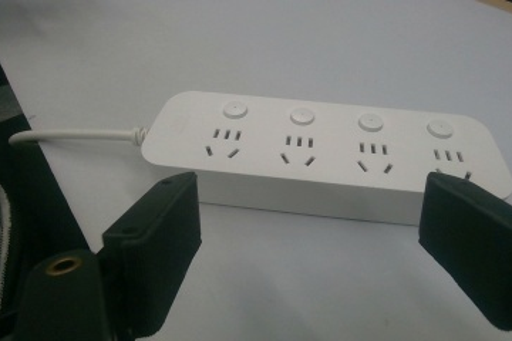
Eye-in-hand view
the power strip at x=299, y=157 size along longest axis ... 20.0 centimetres
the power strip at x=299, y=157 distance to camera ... 16.9 centimetres
